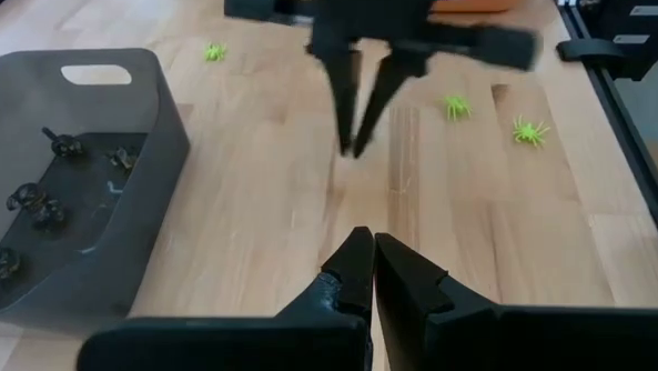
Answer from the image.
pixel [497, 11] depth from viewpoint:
402 mm.
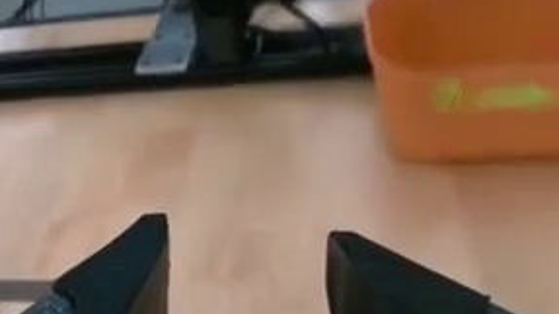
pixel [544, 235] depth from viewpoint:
397 mm.
